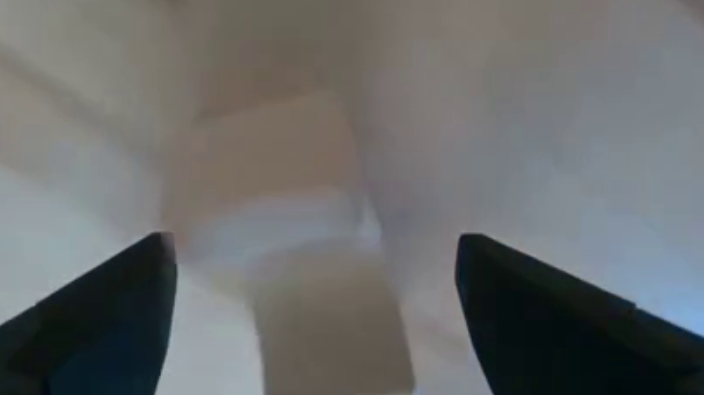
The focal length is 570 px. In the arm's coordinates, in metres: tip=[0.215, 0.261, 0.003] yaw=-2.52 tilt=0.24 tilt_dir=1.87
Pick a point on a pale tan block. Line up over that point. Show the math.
Pale tan block: pixel (290, 280)
Going straight down, the gripper lands at: (325, 207)
Gap right in the picture: about -0.006 m
Gap up in the picture: about -0.010 m
Picture right, in the arm's axes = (cos(yaw), sin(yaw)) = (cos(-2.52), sin(-2.52)) = (-0.813, -0.582)
Picture up, in the arm's axes = (-sin(yaw), cos(yaw)) = (0.582, -0.813)
Move = gap right * picture right + gap up * picture up = -0.006 * (-0.813, -0.582) + (-0.010) * (0.582, -0.813) = (-0.001, 0.012) m
Goal = tip + move = (0.215, 0.261) + (-0.001, 0.012) = (0.214, 0.273) m
Distance to move = sqrt((-0.001)^2 + 0.012^2) = 0.012 m
Lined up already (within 0.02 m)? 0.012 < 0.02, so yes
